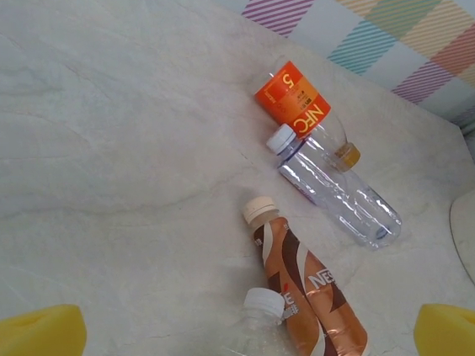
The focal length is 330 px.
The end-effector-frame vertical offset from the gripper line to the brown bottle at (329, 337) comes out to 14 centimeters down.
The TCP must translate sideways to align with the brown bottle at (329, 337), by 6 centimeters to the right.
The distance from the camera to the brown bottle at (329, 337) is 26 centimeters.
